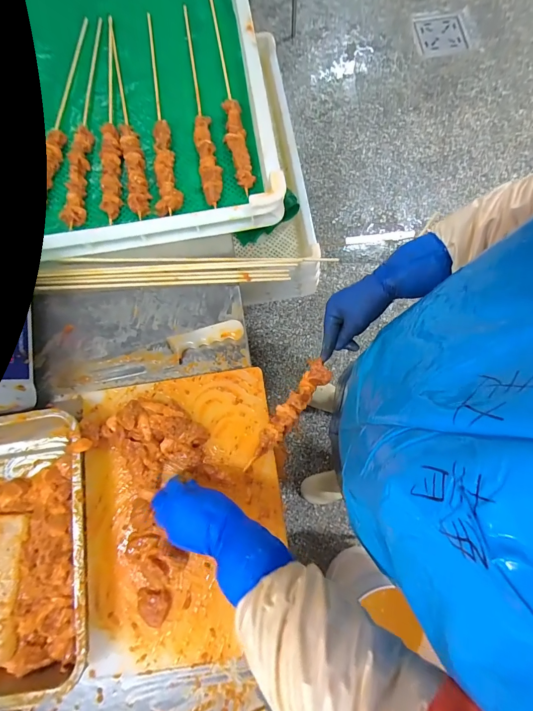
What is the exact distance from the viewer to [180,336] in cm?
54.1

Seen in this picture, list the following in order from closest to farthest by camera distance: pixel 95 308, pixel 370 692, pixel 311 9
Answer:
pixel 370 692
pixel 95 308
pixel 311 9

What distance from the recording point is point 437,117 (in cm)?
162.4

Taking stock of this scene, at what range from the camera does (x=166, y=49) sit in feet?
2.16

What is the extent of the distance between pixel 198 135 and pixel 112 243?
249 millimetres

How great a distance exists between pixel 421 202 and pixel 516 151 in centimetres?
55.5

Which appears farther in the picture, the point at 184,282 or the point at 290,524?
the point at 290,524

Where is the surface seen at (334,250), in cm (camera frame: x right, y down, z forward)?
(29.1, -45.1, 146.5)

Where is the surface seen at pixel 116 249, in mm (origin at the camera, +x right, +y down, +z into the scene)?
(-255, -180, 581)

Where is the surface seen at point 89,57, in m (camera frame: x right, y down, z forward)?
(-0.345, -0.579, 0.665)

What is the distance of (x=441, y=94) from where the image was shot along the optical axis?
65.12 inches

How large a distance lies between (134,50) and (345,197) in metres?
1.07

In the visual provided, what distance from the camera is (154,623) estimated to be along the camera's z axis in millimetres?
451

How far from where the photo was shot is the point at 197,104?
2.066ft

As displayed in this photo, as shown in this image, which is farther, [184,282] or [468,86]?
[468,86]

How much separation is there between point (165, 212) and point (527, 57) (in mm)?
2325

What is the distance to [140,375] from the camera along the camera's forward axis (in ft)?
1.79

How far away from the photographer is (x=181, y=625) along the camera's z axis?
0.45 metres

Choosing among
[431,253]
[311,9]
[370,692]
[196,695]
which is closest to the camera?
[370,692]

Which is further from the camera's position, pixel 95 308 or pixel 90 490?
pixel 95 308

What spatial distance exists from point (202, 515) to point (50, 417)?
25.3cm

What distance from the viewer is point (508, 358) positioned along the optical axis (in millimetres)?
178

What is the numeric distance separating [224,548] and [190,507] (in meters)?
0.06
